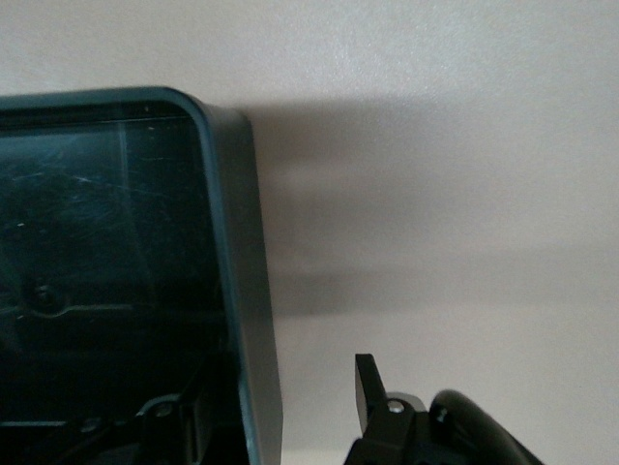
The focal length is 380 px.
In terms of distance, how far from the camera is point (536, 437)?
264 mm

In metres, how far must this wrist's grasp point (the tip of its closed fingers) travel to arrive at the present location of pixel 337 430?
0.140

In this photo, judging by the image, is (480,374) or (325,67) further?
(480,374)

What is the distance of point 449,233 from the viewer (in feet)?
0.709

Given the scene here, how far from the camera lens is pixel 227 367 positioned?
0.207 metres

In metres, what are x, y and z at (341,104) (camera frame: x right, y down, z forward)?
(0.016, -0.068, 0.195)

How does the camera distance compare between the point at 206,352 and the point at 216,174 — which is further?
the point at 206,352

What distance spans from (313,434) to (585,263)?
0.214m

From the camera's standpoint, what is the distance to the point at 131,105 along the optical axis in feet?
0.423

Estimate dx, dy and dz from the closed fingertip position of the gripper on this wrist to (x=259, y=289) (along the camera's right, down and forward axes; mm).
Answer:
(-15, -32, 22)

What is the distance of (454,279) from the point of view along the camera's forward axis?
22.6cm

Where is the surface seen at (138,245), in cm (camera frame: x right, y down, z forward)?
(-10.1, 0.7, 21.8)

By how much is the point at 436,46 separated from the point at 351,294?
14.4cm

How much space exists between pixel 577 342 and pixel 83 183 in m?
0.313

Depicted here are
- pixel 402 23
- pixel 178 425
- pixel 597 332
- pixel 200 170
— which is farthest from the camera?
pixel 597 332

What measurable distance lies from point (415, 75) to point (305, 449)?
26.6 cm

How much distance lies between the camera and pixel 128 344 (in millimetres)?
238

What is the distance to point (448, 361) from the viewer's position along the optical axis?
24.6 centimetres

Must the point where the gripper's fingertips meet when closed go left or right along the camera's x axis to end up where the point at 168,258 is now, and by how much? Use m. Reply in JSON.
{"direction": "left", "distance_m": 0.073}

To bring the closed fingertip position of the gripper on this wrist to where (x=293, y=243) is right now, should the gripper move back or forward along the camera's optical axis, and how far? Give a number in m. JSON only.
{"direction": "forward", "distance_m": 0.061}

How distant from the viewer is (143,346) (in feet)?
0.778

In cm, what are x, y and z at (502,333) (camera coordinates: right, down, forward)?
(12.1, 6.3, 23.7)

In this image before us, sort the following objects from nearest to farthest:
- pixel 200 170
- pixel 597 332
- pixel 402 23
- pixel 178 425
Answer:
pixel 178 425
pixel 402 23
pixel 200 170
pixel 597 332

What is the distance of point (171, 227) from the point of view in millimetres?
213

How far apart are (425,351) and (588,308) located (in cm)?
10.2

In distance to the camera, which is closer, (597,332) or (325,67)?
(325,67)

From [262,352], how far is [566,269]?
0.598 feet
